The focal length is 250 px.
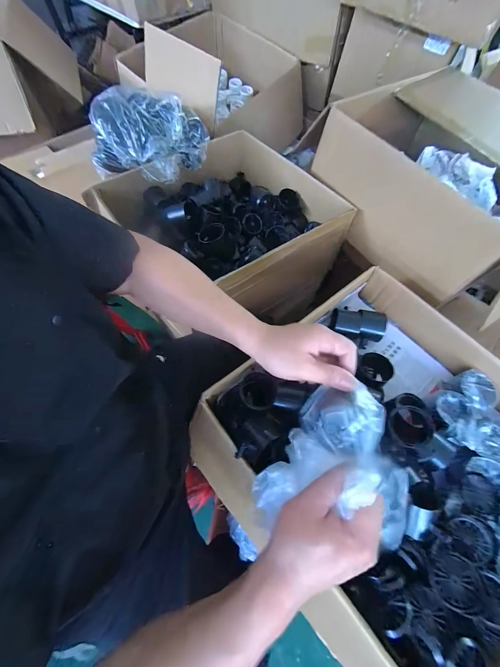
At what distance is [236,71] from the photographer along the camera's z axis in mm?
1147

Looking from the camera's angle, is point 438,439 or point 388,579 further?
point 438,439

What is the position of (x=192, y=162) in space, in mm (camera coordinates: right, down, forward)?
(-150, -447, 664)

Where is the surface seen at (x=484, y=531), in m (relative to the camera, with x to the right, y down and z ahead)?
(0.323, 0.272, 0.349)

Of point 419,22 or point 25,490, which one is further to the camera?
point 419,22

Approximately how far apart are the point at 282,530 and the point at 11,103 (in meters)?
1.37

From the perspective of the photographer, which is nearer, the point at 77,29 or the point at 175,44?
the point at 175,44

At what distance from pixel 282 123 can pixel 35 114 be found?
882 mm

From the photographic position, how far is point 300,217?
0.71m

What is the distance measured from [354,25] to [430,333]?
1.11m

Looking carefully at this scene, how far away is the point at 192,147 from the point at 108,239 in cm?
50.1

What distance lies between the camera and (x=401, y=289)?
0.50 metres

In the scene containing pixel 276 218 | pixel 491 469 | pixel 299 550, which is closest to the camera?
pixel 299 550

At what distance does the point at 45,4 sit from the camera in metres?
1.35

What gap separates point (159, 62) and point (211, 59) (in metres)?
0.26

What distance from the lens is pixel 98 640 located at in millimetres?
261

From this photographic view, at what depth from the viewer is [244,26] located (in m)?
1.00

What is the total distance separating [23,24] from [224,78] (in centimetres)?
81.4

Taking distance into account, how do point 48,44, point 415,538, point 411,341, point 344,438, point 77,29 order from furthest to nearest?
1. point 77,29
2. point 48,44
3. point 411,341
4. point 415,538
5. point 344,438

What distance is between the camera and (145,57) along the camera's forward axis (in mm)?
827

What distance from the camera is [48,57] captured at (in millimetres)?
1062

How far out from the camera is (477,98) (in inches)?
27.51

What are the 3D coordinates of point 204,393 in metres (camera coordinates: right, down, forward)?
(-0.071, 0.093, 0.389)
